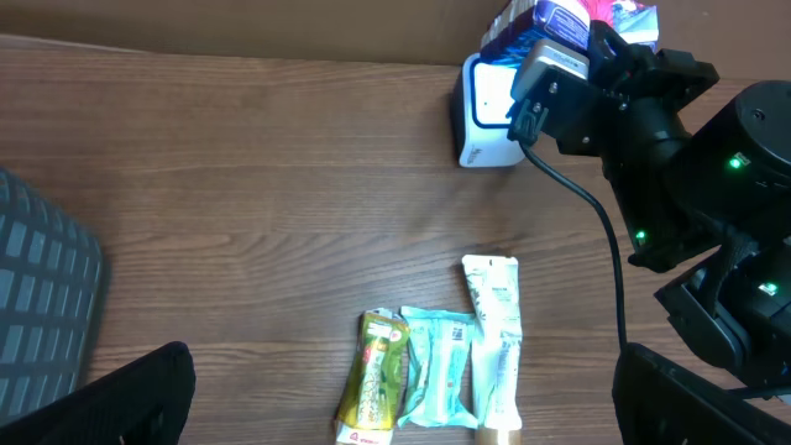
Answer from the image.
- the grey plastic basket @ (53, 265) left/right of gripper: left
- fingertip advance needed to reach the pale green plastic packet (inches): 11.0
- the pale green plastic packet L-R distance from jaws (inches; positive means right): 1.9
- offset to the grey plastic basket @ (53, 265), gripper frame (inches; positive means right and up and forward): [-11.3, -4.1, 8.3]
